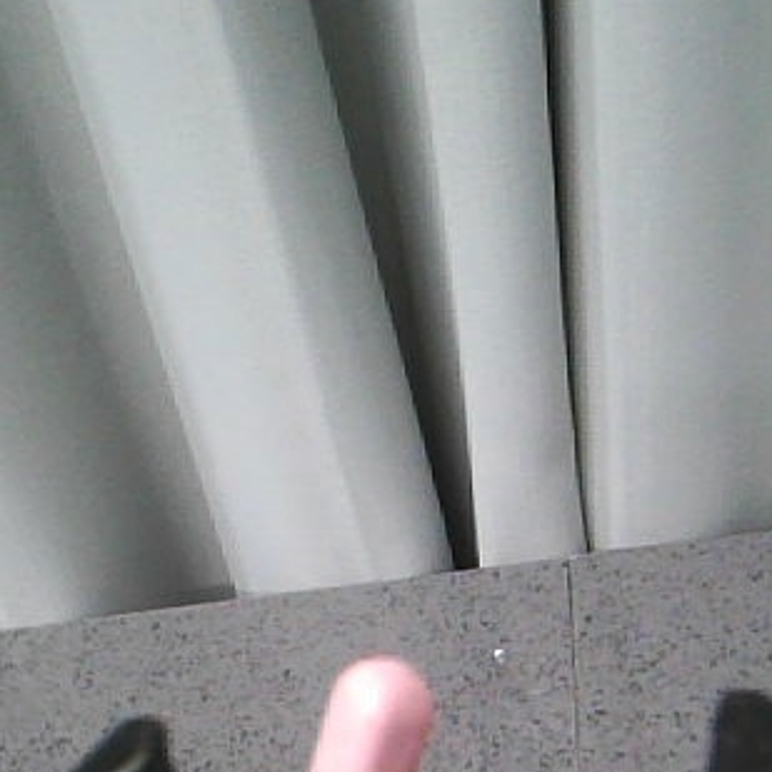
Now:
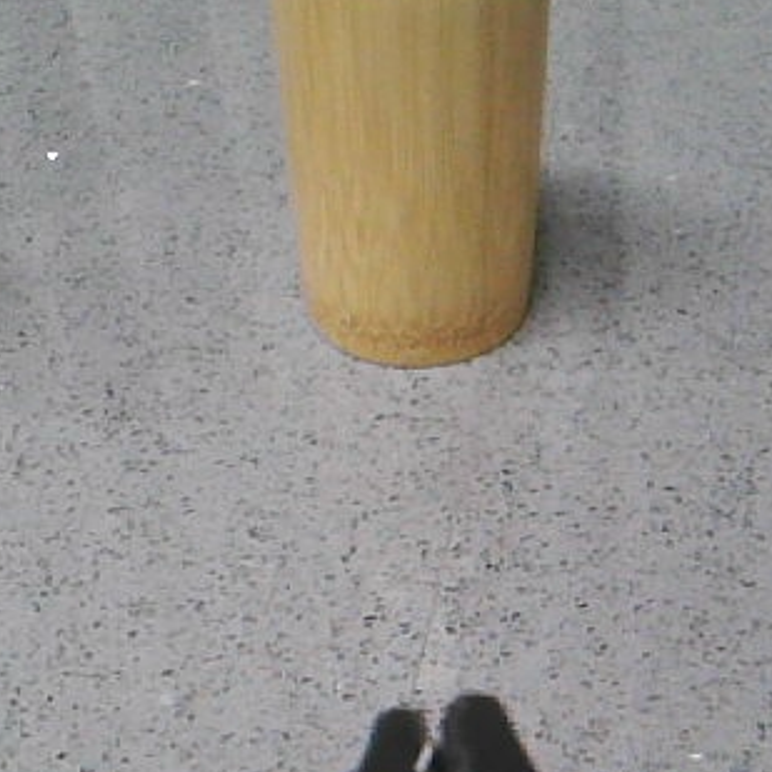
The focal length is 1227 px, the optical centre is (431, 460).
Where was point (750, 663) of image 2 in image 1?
out of view
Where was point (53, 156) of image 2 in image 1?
out of view
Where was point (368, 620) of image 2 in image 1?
out of view
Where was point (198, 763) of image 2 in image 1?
out of view
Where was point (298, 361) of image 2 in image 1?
out of view
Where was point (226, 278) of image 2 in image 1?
out of view
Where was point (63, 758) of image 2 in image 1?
out of view
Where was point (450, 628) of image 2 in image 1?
out of view
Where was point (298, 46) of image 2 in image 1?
out of view
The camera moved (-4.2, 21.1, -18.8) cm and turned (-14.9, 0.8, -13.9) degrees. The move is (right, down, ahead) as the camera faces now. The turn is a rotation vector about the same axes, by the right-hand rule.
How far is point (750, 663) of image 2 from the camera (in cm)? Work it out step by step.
Match in image 1: out of view, so can't triangulate
Depth by eye ≈ 32.2 cm
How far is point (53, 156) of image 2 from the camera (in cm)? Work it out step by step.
Match in image 1: out of view, so can't triangulate
Depth by eye ≈ 48.6 cm
